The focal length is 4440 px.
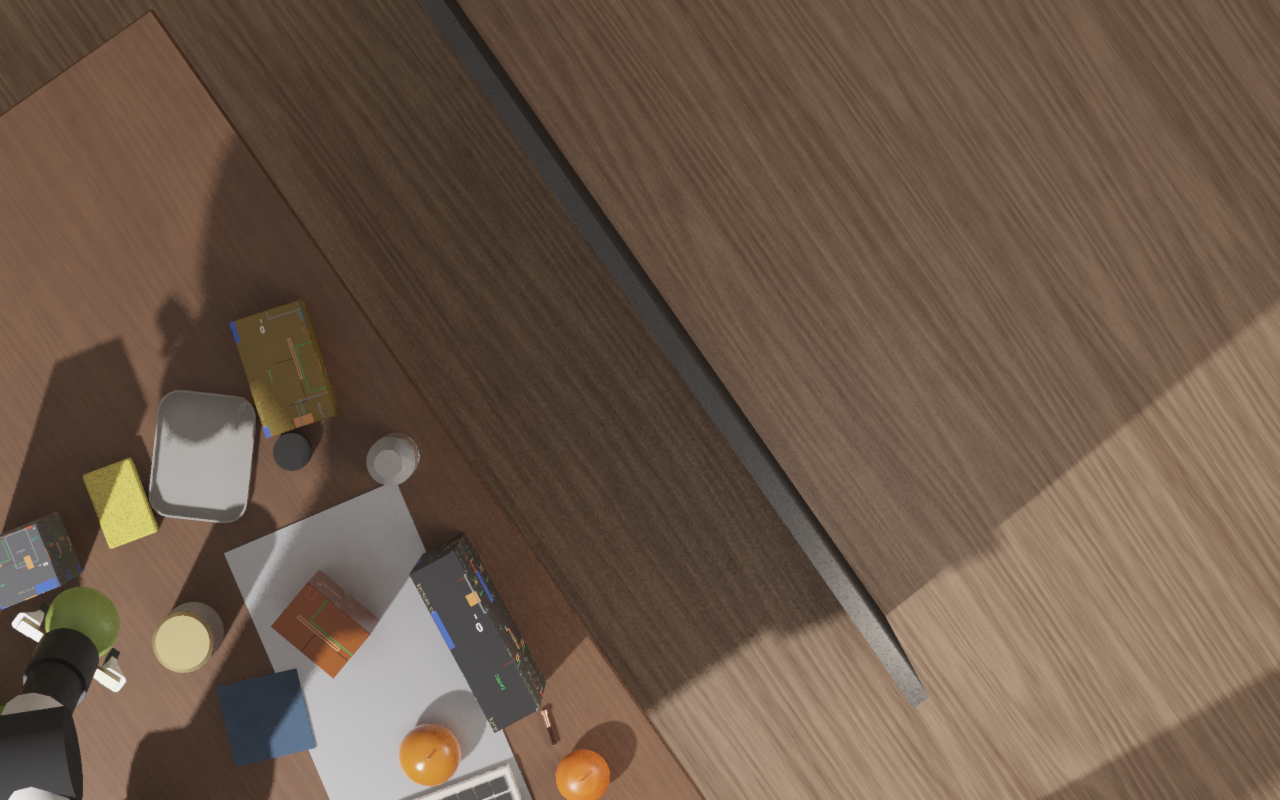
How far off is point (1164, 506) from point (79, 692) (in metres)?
1.590

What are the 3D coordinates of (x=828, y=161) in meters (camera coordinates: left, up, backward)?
(-0.234, 0.296, -5.517)

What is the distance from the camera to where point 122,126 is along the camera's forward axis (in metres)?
4.859

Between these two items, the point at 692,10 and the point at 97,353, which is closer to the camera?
the point at 97,353

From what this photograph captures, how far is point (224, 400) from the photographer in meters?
4.870

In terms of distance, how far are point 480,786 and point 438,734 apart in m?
0.083

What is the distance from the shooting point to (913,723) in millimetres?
5548

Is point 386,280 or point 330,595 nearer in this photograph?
point 330,595

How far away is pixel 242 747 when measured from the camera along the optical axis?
488.3 centimetres

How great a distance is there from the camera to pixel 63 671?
4.526 m

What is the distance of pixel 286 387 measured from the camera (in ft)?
15.775

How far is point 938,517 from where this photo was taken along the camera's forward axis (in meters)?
5.536

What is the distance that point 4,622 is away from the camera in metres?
4.885

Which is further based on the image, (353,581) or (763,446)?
(763,446)

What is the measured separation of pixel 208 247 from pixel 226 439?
0.211m

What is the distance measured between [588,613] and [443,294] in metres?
0.437

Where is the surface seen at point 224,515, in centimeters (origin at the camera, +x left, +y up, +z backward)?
(45.6, -12.7, -487.5)

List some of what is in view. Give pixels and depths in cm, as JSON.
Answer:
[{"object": "bottle", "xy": [392, 459], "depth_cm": 473.8}]
